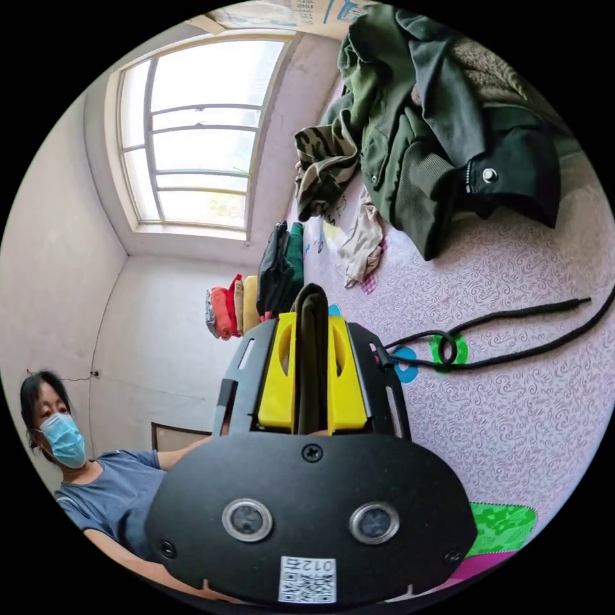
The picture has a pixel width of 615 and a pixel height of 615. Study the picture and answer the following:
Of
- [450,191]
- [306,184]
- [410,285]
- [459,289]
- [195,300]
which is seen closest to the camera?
[450,191]

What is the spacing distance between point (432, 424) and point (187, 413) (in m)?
3.014

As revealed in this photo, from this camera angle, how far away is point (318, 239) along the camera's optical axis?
67.4cm

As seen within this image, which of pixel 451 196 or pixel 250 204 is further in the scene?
pixel 250 204

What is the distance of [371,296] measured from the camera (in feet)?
1.025

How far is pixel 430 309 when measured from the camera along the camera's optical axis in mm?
190

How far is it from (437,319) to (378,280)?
0.138 meters

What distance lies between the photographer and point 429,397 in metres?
0.168

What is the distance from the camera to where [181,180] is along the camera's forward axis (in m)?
1.698

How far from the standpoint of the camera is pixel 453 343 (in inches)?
5.76

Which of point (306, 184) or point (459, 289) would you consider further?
point (306, 184)

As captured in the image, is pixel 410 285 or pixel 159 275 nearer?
pixel 410 285

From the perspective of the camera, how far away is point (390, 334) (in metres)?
0.254

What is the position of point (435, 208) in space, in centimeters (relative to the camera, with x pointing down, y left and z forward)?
(-10.7, -13.0, 13.8)

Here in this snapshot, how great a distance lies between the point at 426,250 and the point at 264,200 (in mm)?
2463

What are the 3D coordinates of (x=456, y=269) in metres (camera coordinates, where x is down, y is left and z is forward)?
(-0.049, -0.165, 0.158)

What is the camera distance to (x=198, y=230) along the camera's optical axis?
8.070 feet

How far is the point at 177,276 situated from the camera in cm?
269.0

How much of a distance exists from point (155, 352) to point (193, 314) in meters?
0.889

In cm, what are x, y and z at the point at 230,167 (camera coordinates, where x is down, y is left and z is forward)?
(-187.0, 101.7, 171.9)

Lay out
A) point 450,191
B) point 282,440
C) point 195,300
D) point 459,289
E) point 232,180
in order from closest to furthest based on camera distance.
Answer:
1. point 282,440
2. point 450,191
3. point 459,289
4. point 232,180
5. point 195,300

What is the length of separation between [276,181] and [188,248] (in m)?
1.951

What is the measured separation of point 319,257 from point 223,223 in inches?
107.96
